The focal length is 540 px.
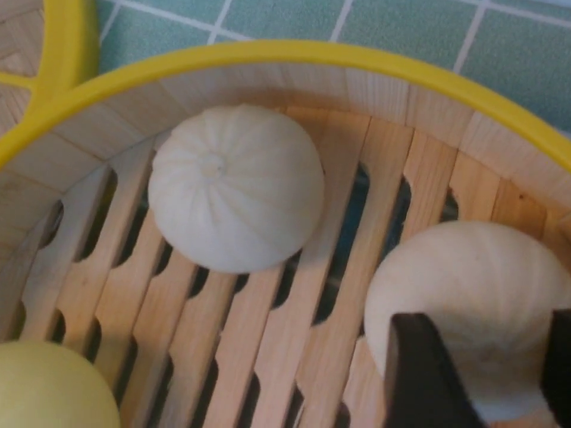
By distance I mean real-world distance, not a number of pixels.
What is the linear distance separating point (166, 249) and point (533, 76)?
0.142 metres

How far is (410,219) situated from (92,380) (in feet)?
0.351

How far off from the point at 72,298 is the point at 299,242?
0.265 feet

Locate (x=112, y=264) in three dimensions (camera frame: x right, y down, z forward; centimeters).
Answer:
(-5.9, 1.7, 18.1)

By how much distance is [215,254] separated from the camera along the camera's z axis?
6.07 inches

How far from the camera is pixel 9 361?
150 millimetres

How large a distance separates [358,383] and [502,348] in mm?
53

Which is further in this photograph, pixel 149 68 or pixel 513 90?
pixel 513 90

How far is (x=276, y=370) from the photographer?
165 millimetres

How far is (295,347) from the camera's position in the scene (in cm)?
16.5

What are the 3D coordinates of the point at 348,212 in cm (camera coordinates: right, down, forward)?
(2.0, 0.0, 17.3)

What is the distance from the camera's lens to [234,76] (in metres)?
0.159

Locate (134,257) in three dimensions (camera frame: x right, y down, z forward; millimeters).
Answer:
(-50, 14, 178)

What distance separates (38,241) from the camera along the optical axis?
0.186 meters

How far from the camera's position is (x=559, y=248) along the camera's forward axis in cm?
15.7

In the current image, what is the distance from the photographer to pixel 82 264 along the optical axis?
182 mm

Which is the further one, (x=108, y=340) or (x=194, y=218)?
(x=108, y=340)

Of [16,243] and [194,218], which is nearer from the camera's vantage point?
[194,218]

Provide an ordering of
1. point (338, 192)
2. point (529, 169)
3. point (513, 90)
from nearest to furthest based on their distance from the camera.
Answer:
point (529, 169)
point (338, 192)
point (513, 90)

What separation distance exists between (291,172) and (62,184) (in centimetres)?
8.3

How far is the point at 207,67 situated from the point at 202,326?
80mm

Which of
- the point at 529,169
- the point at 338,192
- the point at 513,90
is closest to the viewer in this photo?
the point at 529,169

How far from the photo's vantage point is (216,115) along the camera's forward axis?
0.521 ft
